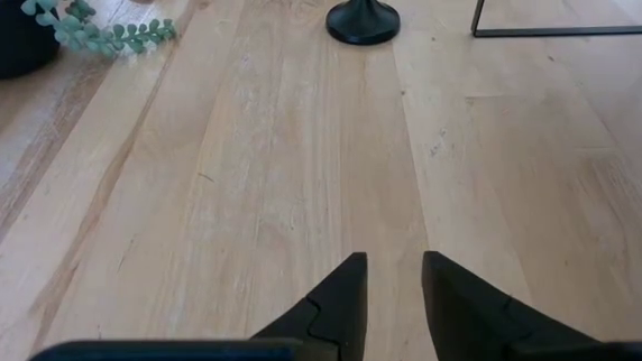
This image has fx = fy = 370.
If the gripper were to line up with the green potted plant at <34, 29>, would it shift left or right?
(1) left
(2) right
(1)
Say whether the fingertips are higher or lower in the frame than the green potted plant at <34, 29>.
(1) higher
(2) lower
(2)
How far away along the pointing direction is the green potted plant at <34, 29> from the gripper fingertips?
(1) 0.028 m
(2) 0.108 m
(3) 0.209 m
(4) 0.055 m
(3)
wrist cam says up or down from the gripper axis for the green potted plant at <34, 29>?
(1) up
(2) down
(1)
